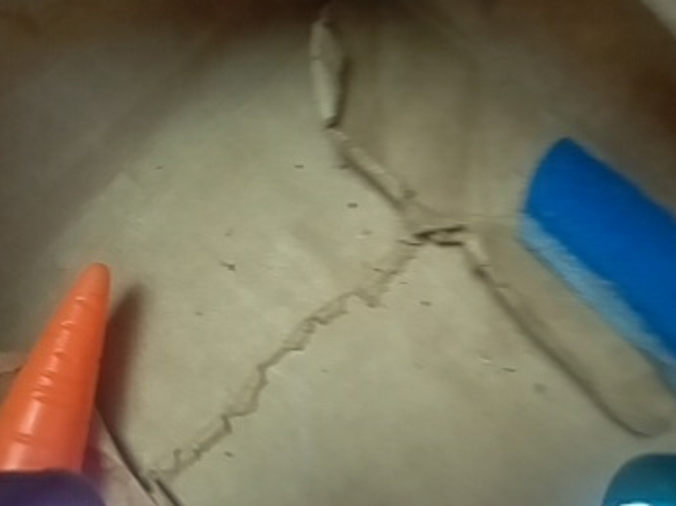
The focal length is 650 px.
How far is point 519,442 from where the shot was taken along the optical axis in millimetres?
166

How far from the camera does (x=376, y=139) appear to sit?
0.187 m

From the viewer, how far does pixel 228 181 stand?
191mm

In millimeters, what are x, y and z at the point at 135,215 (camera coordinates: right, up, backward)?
(-59, 11, -189)

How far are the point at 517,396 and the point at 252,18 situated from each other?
13.5 cm

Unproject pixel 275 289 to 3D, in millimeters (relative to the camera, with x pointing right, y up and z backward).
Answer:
(-18, -10, -182)

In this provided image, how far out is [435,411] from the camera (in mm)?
170

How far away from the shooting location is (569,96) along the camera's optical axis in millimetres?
186

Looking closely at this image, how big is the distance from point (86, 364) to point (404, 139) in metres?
0.106

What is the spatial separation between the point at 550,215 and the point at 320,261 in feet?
0.208

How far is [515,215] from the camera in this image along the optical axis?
0.592ft

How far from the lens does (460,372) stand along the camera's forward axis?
6.79 inches

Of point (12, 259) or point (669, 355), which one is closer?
point (669, 355)

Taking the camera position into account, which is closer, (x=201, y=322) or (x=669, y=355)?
(x=669, y=355)

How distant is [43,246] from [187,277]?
43 millimetres

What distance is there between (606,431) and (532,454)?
2.1cm

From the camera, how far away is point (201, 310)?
18.1 centimetres

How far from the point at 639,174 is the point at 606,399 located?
61 mm

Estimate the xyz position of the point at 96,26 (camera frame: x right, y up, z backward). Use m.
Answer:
(-0.065, 0.061, -0.173)

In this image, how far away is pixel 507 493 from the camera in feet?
0.531
